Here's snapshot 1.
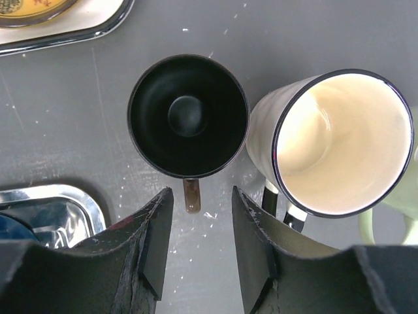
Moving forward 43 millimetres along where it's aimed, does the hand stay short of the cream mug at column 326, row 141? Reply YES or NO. YES.
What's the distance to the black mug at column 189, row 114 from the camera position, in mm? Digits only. 214
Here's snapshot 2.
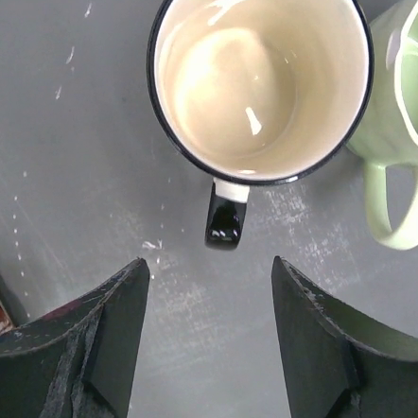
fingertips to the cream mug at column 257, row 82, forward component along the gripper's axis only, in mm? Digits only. 122
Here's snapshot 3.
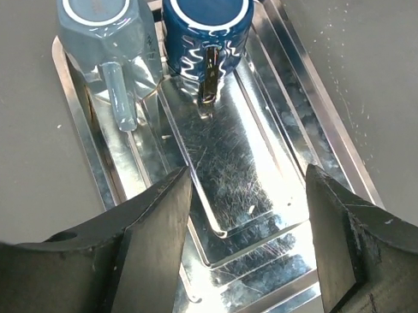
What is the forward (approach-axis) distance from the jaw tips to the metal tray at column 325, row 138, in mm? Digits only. 154
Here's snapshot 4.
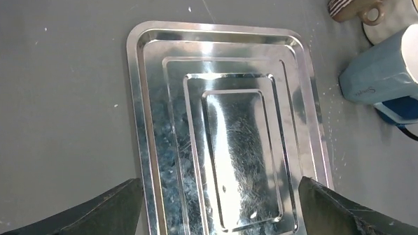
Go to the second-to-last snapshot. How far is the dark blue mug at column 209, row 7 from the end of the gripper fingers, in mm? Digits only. 197
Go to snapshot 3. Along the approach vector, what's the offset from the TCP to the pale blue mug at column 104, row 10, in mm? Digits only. 144
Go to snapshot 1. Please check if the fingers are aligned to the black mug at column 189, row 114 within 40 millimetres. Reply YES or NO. YES.
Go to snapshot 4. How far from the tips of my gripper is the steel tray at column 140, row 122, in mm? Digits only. 187
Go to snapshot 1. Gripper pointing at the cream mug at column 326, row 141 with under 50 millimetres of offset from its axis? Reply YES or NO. NO.
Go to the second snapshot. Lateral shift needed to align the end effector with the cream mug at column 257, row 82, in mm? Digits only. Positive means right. +27
